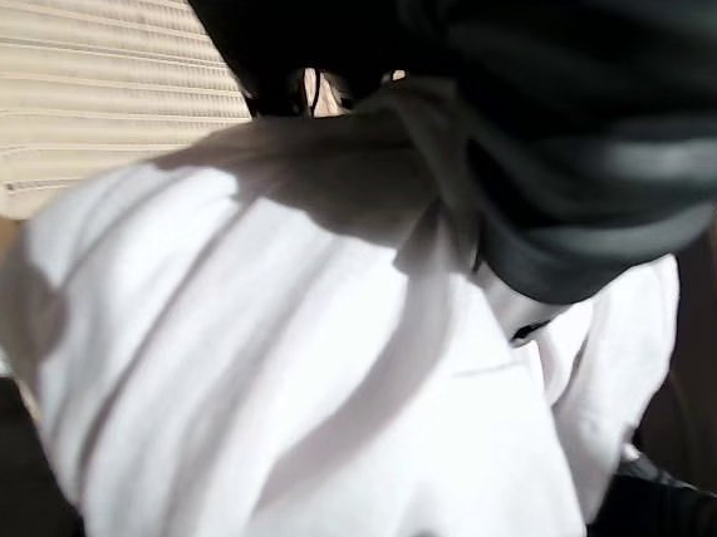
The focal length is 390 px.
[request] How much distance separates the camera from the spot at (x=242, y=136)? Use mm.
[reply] about 110 mm
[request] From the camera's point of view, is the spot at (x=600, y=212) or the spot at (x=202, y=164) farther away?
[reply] the spot at (x=202, y=164)
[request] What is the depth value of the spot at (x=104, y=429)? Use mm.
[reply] about 81 mm
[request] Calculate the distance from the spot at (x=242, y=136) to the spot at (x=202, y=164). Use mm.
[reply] about 15 mm
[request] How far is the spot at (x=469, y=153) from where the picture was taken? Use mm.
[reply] about 83 mm
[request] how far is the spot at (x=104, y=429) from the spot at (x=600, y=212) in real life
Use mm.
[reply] about 106 mm
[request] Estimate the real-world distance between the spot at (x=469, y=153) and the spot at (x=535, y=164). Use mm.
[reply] about 15 mm
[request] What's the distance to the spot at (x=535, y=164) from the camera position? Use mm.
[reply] about 72 mm
